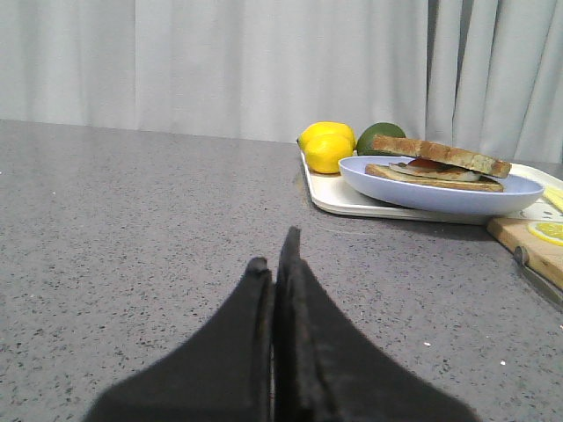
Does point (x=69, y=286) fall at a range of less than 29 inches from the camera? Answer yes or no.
yes

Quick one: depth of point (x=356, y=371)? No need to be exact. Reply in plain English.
From the look of it, point (x=356, y=371) is 3 inches from the camera.

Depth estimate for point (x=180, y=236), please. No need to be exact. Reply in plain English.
Point (x=180, y=236) lies at roughly 15 inches from the camera.

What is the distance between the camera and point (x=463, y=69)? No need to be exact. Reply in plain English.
Measured from the camera, point (x=463, y=69) is 31 inches away.

